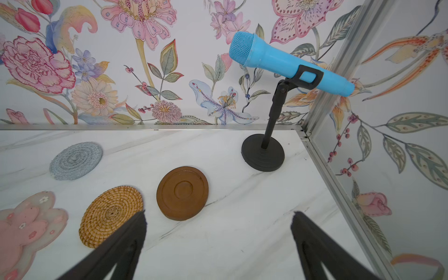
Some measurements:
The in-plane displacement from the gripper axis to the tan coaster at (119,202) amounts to 203mm left and 168mm down.
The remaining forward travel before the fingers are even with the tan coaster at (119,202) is 160mm.
